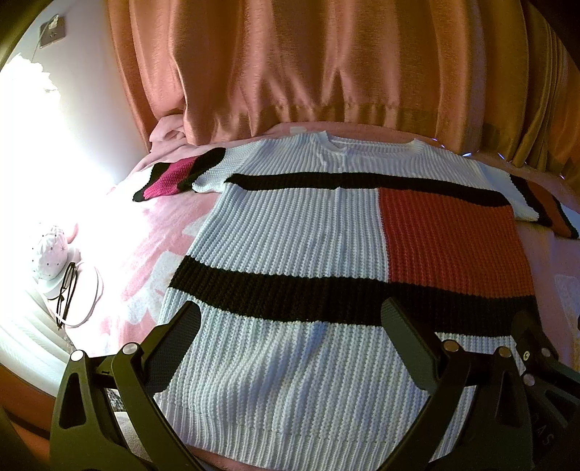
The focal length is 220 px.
In this image, is the point at <312, 146> over 20 centimetres away from the camera? Format: JSON
Answer: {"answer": true}
depth from camera for the point at <334, 407>
Give it in centimeters. A rough figure will do. Format: JSON
Answer: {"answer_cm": 13}
How far is the point at <382, 60> away from the point at <334, 407> in centimeters? A rough figure will do. Format: JSON
Answer: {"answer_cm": 55}
Judge whether the point at <436, 146> lies more than 74 centimetres away from the camera. Format: JSON
Answer: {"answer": false}
